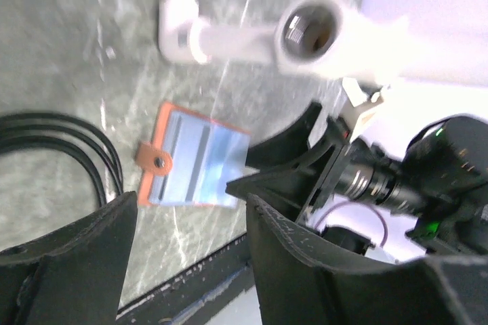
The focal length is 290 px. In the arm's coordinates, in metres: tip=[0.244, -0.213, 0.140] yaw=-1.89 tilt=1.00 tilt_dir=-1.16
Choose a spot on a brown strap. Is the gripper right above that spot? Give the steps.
Brown strap: pixel (154, 160)
Going straight down, the gripper lands at: (76, 155)
Offset right in the picture: about 0.054 m
Offset up in the picture: about -0.011 m
Picture right, in the arm's axes = (cos(yaw), sin(yaw)) = (cos(-1.89), sin(-1.89)) = (-0.314, -0.949)
Picture up, in the arm's axes = (-sin(yaw), cos(yaw)) = (0.949, -0.314)
Move = offset right * picture right + offset up * picture up = 0.054 * (-0.314, -0.949) + (-0.011) * (0.949, -0.314) = (-0.027, -0.048) m
Target = tip + move = (0.244, -0.213) + (-0.027, -0.048) = (0.217, -0.261) m
Distance to move = sqrt((-0.027)^2 + (-0.048)^2) = 0.055 m
Lined up (within 0.02 m)? 0.055 >= 0.02, so no
